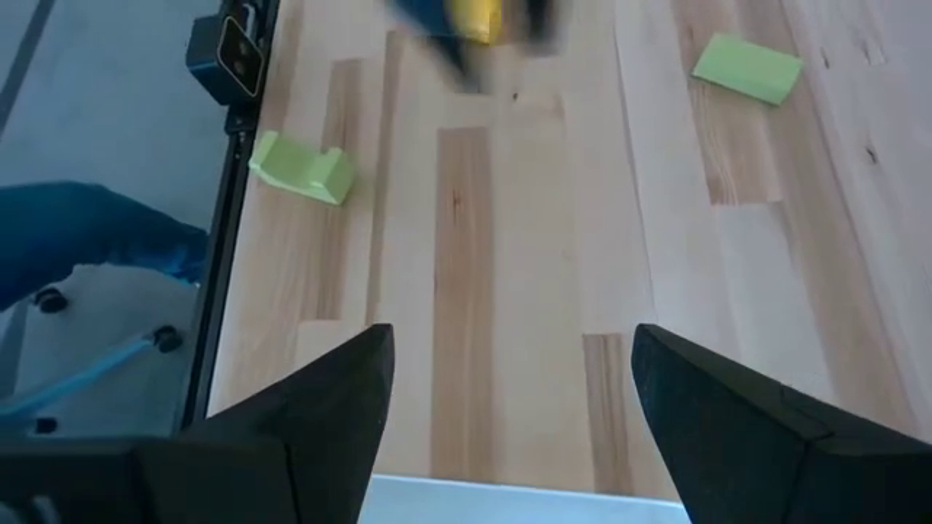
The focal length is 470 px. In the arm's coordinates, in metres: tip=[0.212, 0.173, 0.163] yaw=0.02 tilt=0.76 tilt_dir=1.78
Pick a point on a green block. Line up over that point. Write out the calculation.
Green block: at (303, 163)
Spot straight below the gripper: (547, 412)
Error right in the picture ≈ -0.158 m
Error up in the picture ≈ 0.164 m
Picture right, in the arm's axes = (cos(yaw), sin(yaw)) = (cos(0.02), sin(0.02)) = (1.000, 0.020)
Picture up, in the arm's axes = (-sin(yaw), cos(yaw)) = (-0.020, 1.000)
Move = error right × picture right + error up × picture up = -0.158 × (1.000, 0.020) + 0.164 × (-0.020, 1.000) = (-0.161, 0.161) m
Goal = tip + move = (0.212, 0.173) + (-0.161, 0.161) = (0.051, 0.334) m
Length of the move = √((-0.161)² + 0.161²) = 0.228 m
Lined up to begin with (within 0.02 m)? 0.228 ≥ 0.02, so no
